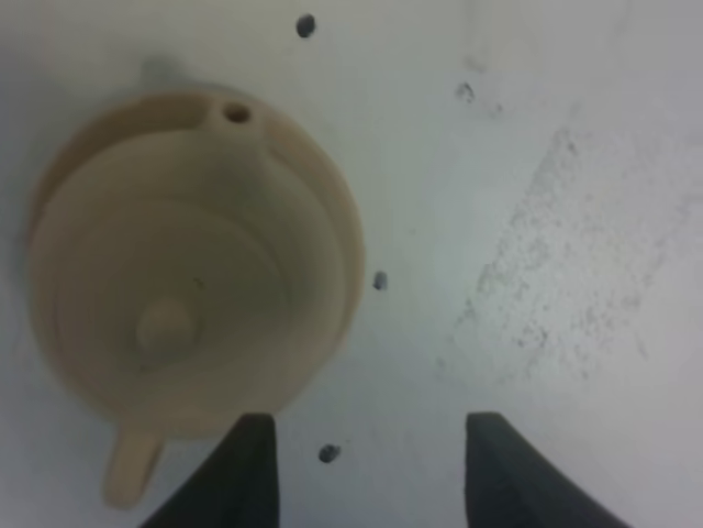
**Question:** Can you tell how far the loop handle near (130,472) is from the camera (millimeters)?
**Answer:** about 191 mm

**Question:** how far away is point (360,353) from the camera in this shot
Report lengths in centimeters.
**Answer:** about 23.8 cm

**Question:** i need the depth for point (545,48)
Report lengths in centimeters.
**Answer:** about 21.6 cm

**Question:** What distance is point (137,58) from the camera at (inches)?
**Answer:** about 8.2 in

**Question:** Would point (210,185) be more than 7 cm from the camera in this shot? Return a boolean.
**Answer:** true

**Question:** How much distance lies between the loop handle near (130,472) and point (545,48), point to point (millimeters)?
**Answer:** about 181 mm

